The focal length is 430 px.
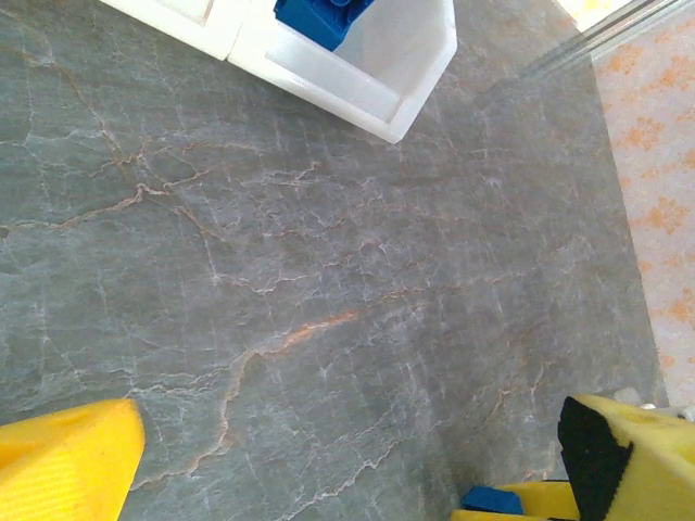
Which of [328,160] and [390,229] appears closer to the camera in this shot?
[328,160]

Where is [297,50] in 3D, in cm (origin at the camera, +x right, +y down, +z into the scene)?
(-2.4, -11.1, 22.3)

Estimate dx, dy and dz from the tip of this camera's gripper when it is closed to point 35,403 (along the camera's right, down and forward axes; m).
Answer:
(-0.115, 0.018, 0.063)

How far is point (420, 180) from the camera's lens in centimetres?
33.3

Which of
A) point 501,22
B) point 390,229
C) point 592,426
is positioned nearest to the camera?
point 592,426

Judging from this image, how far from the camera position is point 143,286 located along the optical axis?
0.621 ft

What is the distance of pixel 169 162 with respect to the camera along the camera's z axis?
0.689ft

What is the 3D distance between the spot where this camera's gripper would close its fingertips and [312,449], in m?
0.144

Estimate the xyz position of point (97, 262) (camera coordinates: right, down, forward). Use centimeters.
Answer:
(-10.4, 0.0, 18.0)

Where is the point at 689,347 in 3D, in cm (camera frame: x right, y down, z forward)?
(46.9, 11.7, 57.2)

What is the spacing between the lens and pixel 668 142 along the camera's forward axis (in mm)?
637

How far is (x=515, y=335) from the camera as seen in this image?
0.365 metres

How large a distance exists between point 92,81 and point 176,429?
6.39 inches

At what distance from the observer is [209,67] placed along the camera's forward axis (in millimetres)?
237

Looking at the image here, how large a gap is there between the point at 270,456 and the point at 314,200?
0.474 ft

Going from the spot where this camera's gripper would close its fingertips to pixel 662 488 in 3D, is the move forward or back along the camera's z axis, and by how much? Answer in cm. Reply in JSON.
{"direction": "back", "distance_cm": 3.0}

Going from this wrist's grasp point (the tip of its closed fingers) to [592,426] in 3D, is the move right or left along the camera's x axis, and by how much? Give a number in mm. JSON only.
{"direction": "right", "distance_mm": 47}

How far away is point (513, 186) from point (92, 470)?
1.392ft

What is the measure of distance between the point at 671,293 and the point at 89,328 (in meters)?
0.707

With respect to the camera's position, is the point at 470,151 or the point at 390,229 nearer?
the point at 390,229

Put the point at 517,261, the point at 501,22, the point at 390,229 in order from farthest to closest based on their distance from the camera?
the point at 501,22 > the point at 517,261 > the point at 390,229

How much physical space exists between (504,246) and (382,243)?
0.155 meters

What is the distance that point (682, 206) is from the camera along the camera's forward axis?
1.984ft

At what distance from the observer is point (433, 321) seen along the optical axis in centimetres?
30.4

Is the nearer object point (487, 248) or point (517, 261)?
point (487, 248)

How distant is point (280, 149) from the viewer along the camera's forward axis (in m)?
0.255

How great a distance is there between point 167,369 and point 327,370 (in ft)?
0.285
